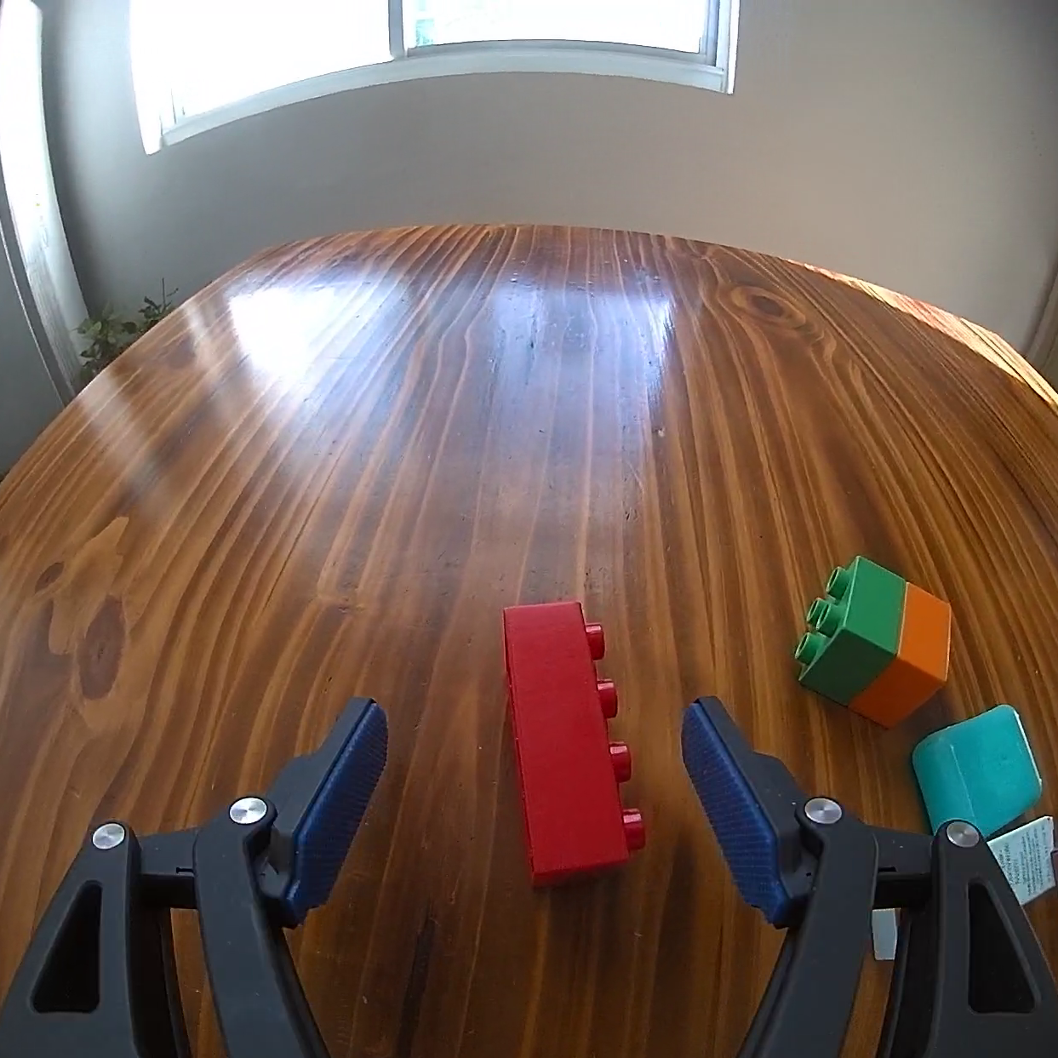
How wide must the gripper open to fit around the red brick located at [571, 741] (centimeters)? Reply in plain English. The red brick located at [571, 741]: about 2.1 centimeters.
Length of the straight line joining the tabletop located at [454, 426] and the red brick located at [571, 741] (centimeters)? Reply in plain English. Looks like 15.7 centimeters.
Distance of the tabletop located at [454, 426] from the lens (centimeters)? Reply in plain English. 22.3 centimeters from the camera.
